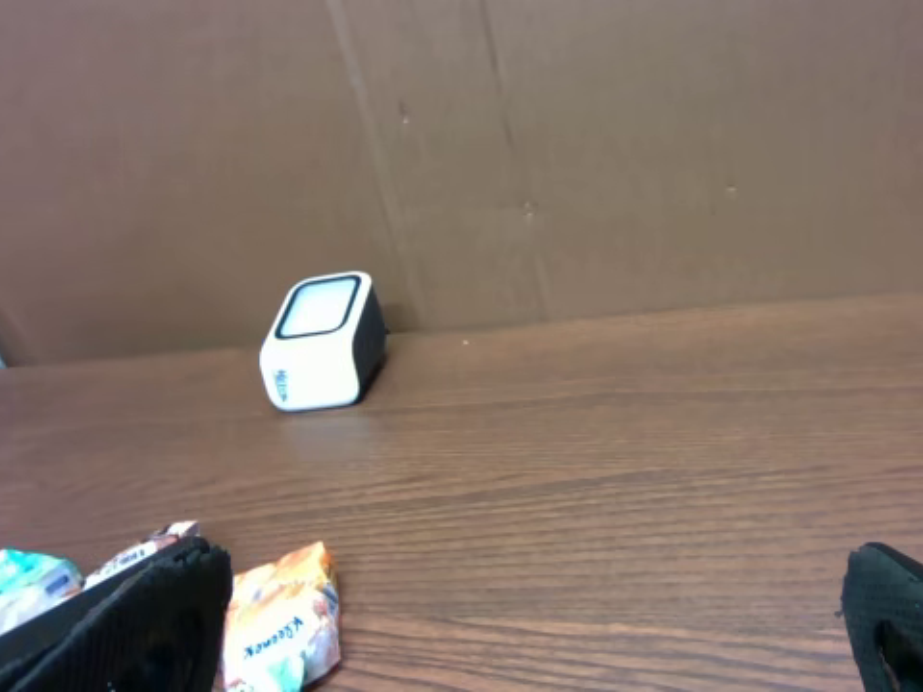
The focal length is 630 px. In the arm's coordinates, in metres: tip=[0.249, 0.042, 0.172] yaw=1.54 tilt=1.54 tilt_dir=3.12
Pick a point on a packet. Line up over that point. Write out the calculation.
Packet: pixel (281, 616)
Spot straight below the gripper: below the picture
Gap right in the picture: about -0.161 m
Gap up in the picture: about 0.141 m
Picture right, in the arm's axes = (cos(yaw), sin(yaw)) = (cos(1.54), sin(1.54)) = (0.031, 1.000)
Picture up, in the arm's axes = (-sin(yaw), cos(yaw)) = (-1.000, 0.031)
Move = gap right * picture right + gap up * picture up = -0.161 * (0.031, 1.000) + 0.141 * (-1.000, 0.031) = (-0.146, -0.157) m
New position = tip + move = (0.249, 0.042) + (-0.146, -0.157) = (0.103, -0.115) m
Length of the move = sqrt((-0.146)^2 + (-0.157)^2) = 0.214 m
Lined up to begin with (within 0.02 m)? 0.214 >= 0.02, so no
